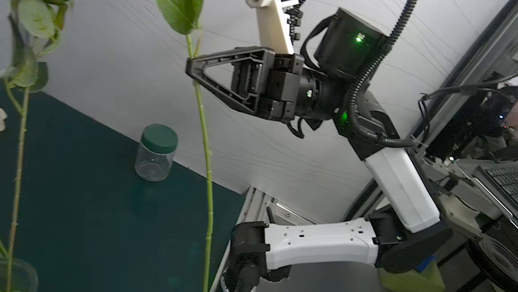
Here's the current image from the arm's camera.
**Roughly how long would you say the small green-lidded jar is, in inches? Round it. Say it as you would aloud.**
five inches

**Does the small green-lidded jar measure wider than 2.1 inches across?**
yes

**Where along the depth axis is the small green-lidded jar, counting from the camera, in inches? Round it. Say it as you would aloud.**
twenty-seven inches

